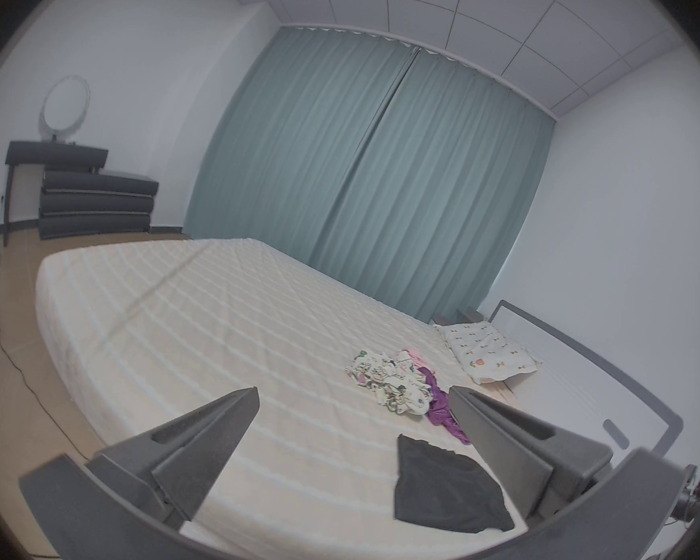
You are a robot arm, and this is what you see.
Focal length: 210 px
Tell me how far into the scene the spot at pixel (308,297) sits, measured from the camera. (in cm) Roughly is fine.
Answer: 104cm, roughly.
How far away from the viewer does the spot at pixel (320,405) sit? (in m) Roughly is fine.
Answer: Its depth is about 0.45m.
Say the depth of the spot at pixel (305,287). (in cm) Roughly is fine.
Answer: I'd estimate 115cm.
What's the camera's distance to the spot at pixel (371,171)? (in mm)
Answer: Looks like 1710mm.
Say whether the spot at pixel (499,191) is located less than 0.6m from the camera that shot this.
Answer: no
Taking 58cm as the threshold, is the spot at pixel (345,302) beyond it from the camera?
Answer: yes
